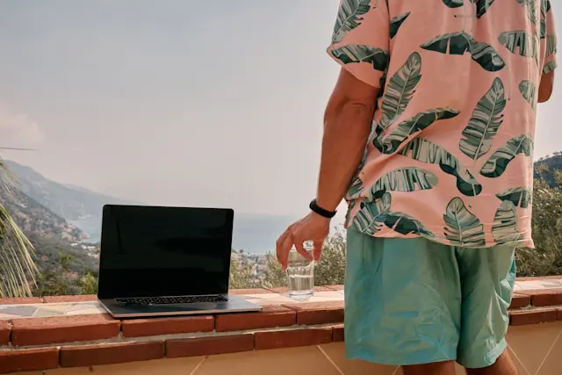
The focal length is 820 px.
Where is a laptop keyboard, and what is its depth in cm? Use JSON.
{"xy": [170, 299], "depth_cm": 211.8}
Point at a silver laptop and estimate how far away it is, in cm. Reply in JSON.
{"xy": [166, 261], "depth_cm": 215.0}
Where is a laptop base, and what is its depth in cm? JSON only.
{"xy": [179, 307], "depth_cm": 203.1}
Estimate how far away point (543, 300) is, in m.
2.610
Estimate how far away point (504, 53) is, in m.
1.704
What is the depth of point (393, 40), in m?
1.702
